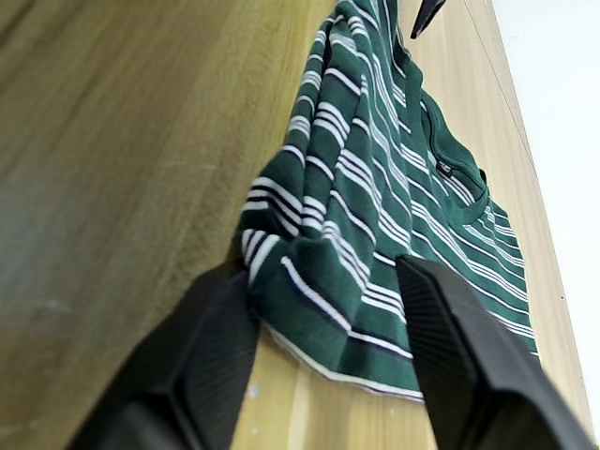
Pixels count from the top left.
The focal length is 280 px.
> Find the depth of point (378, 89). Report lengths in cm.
Its depth is about 18.0 cm.
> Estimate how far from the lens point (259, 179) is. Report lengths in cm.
10.2 cm.
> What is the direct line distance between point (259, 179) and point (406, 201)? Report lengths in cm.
11.2 cm or so.
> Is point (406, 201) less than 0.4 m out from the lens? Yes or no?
yes
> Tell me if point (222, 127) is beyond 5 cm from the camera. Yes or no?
yes
